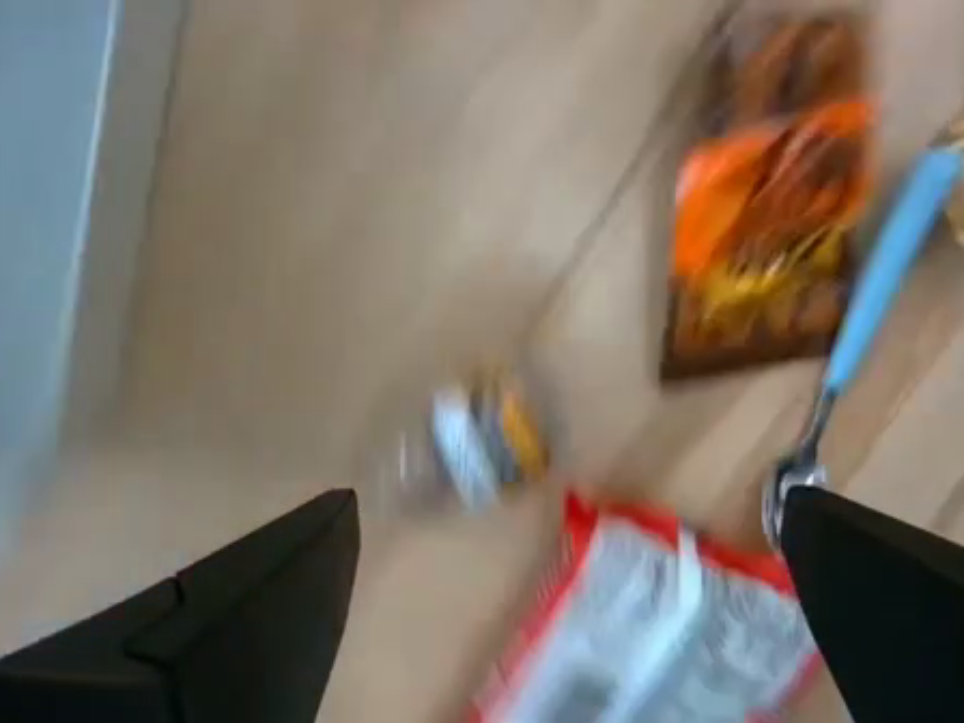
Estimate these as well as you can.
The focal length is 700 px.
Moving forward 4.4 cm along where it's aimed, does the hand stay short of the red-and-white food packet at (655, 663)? Yes.
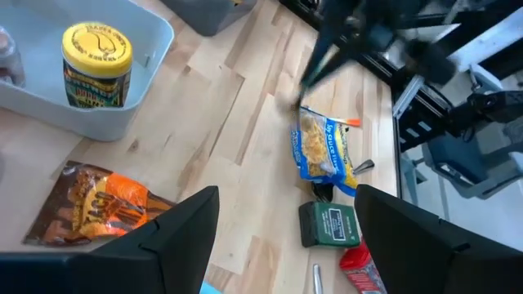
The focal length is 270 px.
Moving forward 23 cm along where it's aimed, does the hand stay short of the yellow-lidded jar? No.
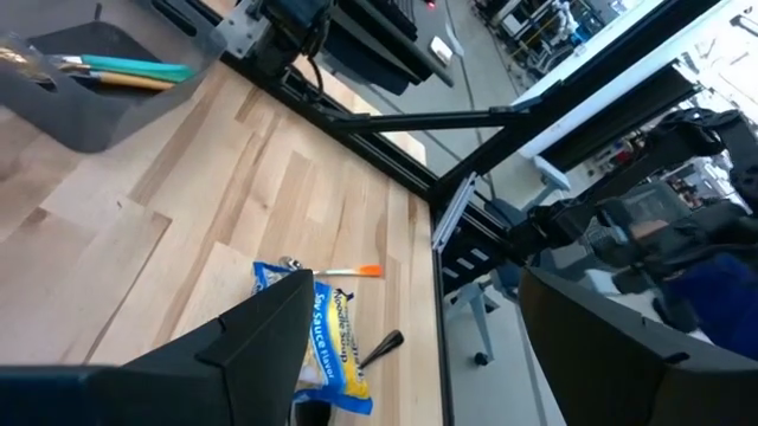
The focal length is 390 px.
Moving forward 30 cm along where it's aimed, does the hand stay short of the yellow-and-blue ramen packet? No.
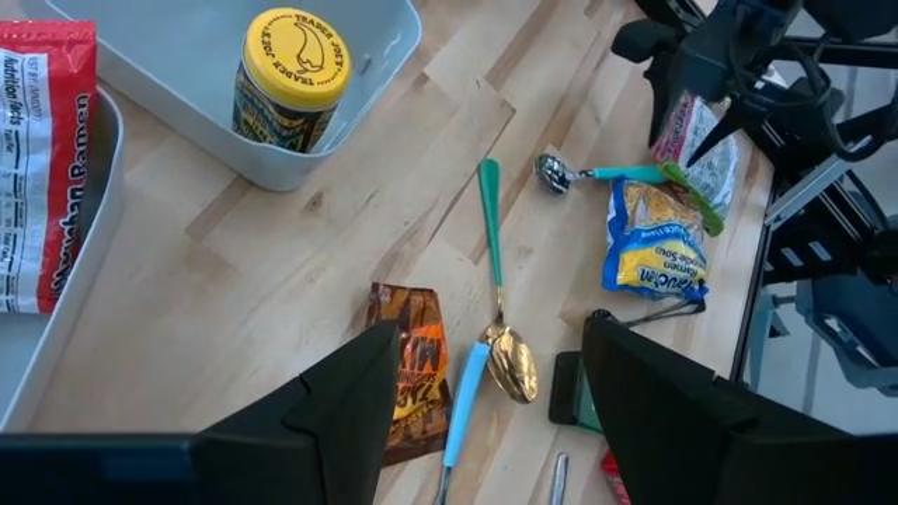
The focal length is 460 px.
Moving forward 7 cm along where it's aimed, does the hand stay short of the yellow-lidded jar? Yes.
